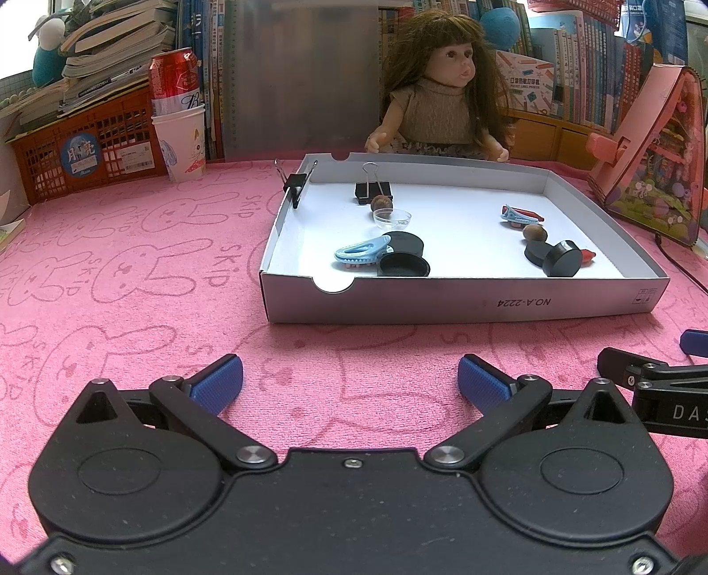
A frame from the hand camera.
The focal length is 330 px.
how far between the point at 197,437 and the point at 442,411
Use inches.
I get 4.4 in.
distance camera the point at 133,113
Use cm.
I'd estimate 36.9 cm.
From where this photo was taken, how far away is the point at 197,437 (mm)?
I'd estimate 65 mm.
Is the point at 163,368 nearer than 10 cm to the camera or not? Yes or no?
No.
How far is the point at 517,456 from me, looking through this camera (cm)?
The camera is 5.4 cm from the point at 517,456.
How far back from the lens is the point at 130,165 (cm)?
Roughly 41.5 cm from the viewpoint.
